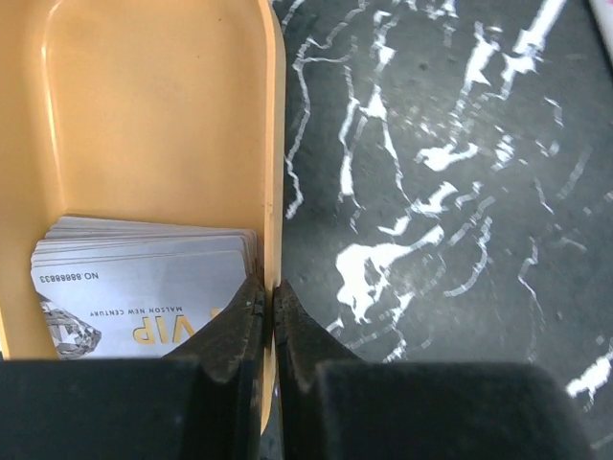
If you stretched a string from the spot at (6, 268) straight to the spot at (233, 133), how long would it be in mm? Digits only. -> 99
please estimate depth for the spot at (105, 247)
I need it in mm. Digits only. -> 150
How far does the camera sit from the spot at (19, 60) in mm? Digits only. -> 151
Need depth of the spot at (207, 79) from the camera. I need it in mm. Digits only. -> 158
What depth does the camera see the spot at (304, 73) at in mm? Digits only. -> 168
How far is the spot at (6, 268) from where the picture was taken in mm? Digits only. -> 145
